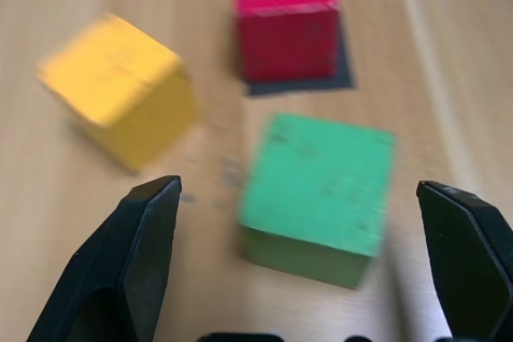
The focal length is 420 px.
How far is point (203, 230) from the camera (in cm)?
16.0
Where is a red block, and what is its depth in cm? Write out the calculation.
Pixel: (288, 37)
Endpoints: (237, 15), (338, 10)
Span in the image = sqrt((338 - 237)**2 + (15 - 10)**2) = 101 px
True span ~ 3.8 cm
Distance from the camera = focal length * true span / span in the image = 420 * 3.8 / 101 = 15.8 cm
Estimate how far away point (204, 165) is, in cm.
17.4
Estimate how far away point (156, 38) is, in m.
0.21
